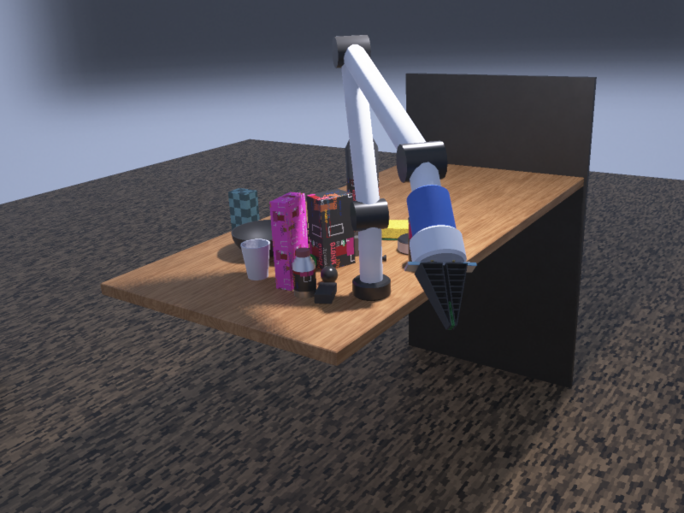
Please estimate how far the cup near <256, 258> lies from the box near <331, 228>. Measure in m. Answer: Close to 0.19 m.
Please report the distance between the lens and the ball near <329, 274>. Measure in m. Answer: Depth: 1.56 m.
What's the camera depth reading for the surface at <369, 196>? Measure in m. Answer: I'd estimate 1.44 m.
